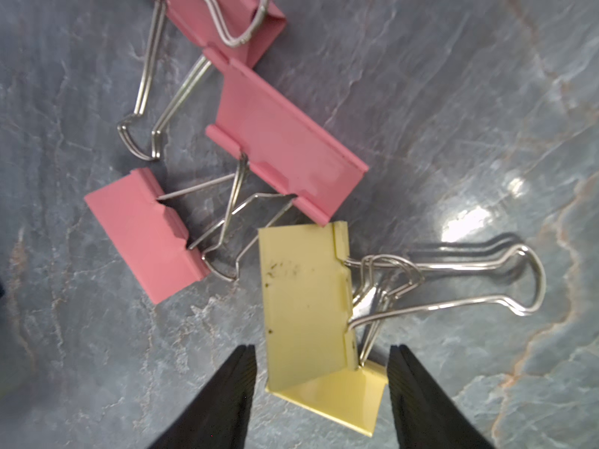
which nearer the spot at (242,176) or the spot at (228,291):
spot at (242,176)
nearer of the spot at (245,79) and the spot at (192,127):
spot at (245,79)
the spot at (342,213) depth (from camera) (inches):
3.9
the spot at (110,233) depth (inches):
4.4
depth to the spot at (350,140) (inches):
3.5
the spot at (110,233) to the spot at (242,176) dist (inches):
2.4
